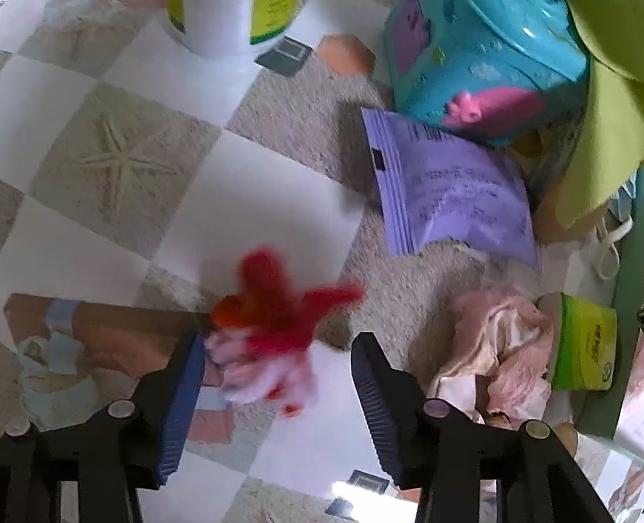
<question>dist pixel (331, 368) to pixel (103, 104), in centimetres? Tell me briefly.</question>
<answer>About 14.5cm.</answer>
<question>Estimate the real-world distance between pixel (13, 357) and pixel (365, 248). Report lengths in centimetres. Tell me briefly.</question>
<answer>approx 15.3cm</answer>
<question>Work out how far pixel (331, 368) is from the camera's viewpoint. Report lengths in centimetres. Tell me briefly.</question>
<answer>Close to 13.3cm.</answer>
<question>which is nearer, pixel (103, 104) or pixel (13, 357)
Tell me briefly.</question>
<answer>It's pixel (13, 357).</answer>
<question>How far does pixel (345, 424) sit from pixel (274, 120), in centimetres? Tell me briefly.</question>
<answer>I'd say 12.7cm.</answer>
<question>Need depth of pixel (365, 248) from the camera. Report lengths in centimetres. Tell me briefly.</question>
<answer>Close to 14.3cm.</answer>
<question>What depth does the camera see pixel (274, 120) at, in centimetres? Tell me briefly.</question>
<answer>I'd say 14.1cm.</answer>
